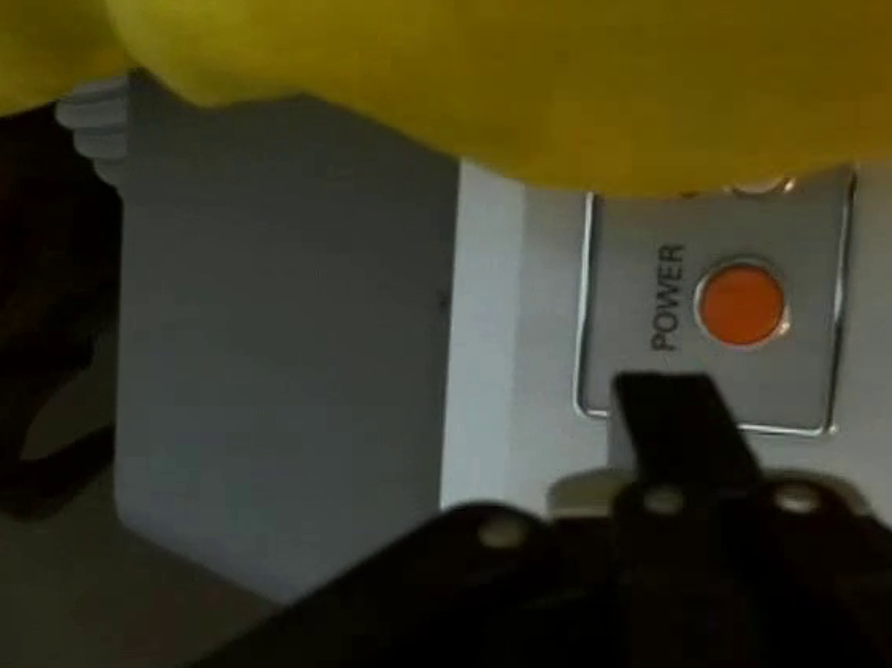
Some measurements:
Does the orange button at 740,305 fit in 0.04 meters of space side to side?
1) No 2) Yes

2) Yes

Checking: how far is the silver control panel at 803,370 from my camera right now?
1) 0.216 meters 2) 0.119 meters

1) 0.216 meters

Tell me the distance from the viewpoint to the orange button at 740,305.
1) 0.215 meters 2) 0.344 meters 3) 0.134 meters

1) 0.215 meters

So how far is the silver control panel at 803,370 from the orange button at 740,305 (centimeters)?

1.7 centimeters

